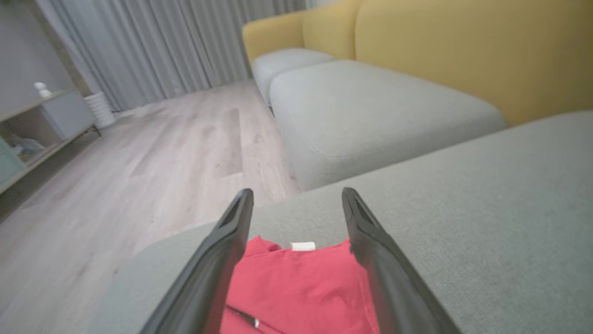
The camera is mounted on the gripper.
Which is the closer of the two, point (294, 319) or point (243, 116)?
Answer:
point (294, 319)
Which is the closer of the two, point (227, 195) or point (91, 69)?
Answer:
point (227, 195)
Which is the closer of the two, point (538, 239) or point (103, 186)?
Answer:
point (538, 239)
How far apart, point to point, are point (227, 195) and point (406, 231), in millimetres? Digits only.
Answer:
911
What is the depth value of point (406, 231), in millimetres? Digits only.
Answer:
282
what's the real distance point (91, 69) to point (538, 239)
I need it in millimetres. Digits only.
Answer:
4125
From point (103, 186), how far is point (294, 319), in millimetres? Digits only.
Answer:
1688
